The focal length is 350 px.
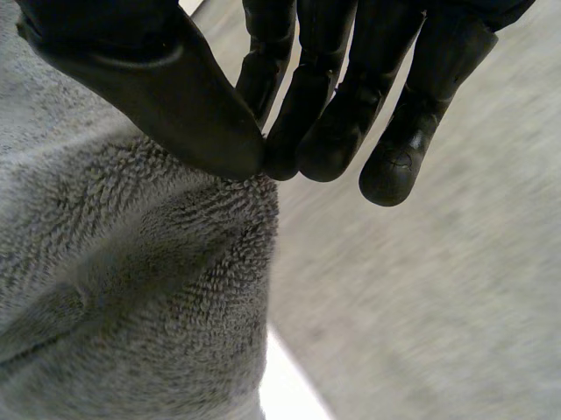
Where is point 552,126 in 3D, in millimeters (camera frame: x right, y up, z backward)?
(432, 127, -537)

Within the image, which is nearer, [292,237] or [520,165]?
[520,165]

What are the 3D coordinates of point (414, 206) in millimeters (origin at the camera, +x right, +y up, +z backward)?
(242, 0, -612)

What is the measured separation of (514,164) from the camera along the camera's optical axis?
554 millimetres

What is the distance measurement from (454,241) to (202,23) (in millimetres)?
772

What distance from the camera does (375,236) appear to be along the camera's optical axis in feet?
2.079

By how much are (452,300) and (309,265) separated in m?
0.256

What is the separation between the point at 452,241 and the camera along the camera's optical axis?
580mm

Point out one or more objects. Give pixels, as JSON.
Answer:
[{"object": "towel", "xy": [132, 289]}]

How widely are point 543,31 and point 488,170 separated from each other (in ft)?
0.784

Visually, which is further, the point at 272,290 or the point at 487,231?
the point at 272,290

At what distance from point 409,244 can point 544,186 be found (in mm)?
221

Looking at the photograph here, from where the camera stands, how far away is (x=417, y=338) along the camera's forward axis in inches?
23.05

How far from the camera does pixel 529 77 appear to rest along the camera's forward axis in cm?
55.8

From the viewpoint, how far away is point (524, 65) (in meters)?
0.563

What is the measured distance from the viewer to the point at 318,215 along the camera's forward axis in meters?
0.684

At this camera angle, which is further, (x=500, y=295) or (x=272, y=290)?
(x=272, y=290)

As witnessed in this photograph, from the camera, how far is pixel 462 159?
587mm
